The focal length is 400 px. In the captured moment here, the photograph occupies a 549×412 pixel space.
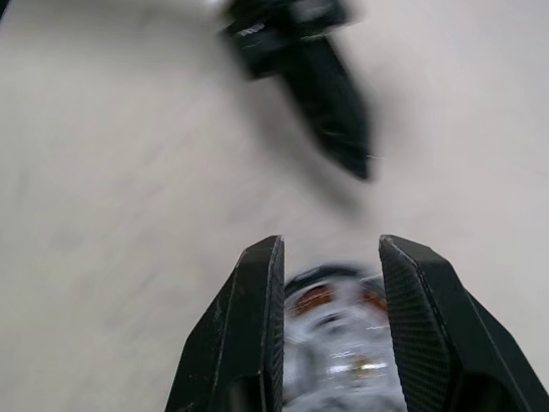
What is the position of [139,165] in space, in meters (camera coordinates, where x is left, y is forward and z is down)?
(0.067, 0.199, -0.020)

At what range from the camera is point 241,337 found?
0.210 ft

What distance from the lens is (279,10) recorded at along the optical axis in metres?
0.17

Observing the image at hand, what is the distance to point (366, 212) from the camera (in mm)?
227

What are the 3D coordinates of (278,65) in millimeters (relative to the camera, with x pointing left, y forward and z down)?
(-2, 185, -66)

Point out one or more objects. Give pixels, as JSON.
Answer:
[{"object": "housing", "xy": [341, 367]}]

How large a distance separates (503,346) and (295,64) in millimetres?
153

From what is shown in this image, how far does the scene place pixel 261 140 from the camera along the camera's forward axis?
0.747ft

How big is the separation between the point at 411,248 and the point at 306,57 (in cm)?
12.3

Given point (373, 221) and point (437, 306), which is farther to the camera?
point (373, 221)

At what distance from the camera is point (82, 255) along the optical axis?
0.17 m

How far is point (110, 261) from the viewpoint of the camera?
171mm

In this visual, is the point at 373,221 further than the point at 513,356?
Yes

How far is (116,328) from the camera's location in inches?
6.08

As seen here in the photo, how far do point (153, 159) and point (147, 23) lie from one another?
0.10 metres

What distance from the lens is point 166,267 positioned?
0.17 metres

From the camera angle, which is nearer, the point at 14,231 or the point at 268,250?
the point at 268,250

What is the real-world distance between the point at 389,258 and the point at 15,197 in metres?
0.16
